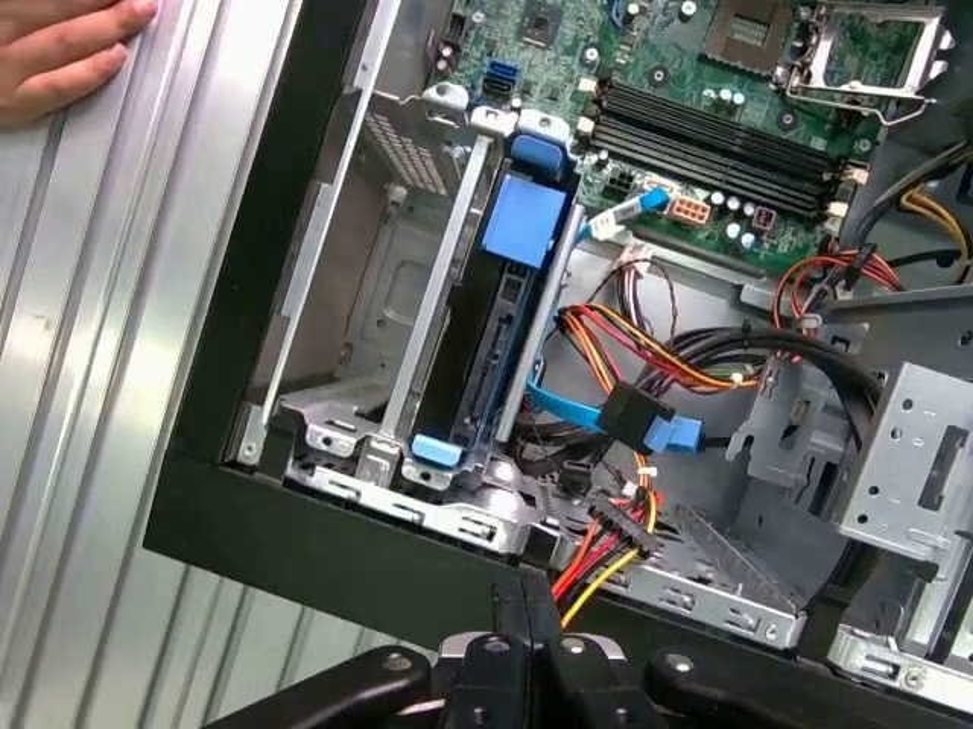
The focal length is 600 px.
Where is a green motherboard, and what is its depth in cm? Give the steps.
Position in the image: (694, 64)
Edges: (456, 46), (869, 160)
Span in the image = √((869 − 456)² + (160 − 46)²) = 428 px
Actual span ≈ 23.8 cm
Distance from the camera = focal length × actual span / span in the image = 600 × 23.8 / 428 = 33.4 cm
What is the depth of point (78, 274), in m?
0.370
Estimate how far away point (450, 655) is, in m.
0.112
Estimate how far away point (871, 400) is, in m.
0.245
